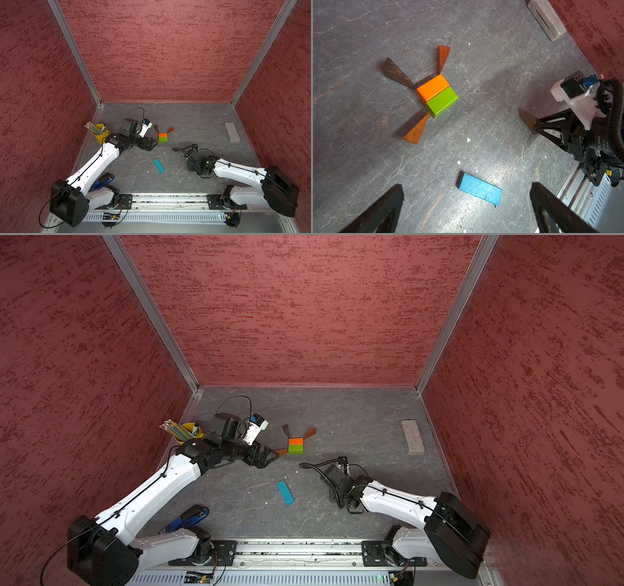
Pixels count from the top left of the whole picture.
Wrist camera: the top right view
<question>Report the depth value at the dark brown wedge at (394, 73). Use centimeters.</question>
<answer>24 cm</answer>
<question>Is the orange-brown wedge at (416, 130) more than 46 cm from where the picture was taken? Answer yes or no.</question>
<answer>No</answer>
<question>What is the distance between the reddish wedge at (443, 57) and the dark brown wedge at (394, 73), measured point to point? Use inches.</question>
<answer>4 in</answer>
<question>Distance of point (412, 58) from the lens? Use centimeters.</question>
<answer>29 cm</answer>
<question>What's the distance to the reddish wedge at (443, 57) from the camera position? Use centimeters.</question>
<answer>28 cm</answer>
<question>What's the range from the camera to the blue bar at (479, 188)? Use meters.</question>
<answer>0.26 m</answer>
